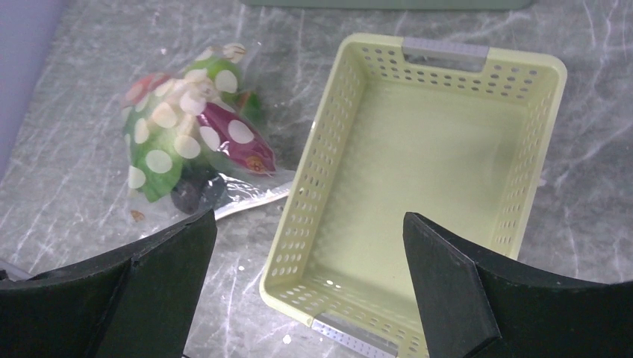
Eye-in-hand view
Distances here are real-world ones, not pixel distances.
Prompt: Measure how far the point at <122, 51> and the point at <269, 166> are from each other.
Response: ~444 millimetres

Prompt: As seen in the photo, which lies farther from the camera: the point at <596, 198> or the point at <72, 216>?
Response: the point at <72, 216>

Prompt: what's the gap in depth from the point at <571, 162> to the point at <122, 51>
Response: ~266 millimetres

